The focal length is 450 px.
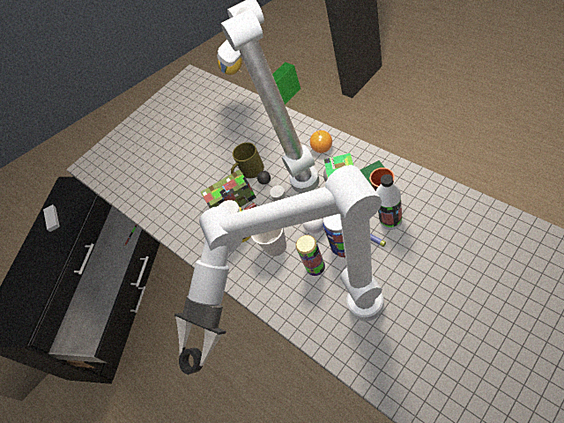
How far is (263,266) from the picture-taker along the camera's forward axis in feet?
4.083

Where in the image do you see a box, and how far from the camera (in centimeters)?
[229, 190], 132.7 centimeters

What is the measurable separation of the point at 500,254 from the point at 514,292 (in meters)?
0.104

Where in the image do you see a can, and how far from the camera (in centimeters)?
(310,255), 109.1 centimeters

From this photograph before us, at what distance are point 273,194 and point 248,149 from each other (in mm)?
188

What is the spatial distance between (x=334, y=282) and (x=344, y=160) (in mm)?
319

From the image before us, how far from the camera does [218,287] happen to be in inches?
35.91

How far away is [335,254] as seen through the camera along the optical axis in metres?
1.196

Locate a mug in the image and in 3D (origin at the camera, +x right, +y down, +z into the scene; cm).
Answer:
(249, 165), at (-9.8, -14.3, 138.5)

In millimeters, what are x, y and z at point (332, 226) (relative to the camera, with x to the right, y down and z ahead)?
(125, 38, 1090)

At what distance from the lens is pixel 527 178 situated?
86.18 inches

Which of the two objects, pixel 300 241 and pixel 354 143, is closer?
pixel 300 241

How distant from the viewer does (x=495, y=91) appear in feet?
8.394

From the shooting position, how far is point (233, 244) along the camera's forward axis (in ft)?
3.037

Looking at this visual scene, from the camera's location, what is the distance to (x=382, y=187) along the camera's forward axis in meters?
1.086

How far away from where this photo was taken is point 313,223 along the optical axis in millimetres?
1211

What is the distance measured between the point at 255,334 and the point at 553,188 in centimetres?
163.5

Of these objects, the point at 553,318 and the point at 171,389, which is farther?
the point at 171,389

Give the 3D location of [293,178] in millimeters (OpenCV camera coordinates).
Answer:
(34, -100, 1347)
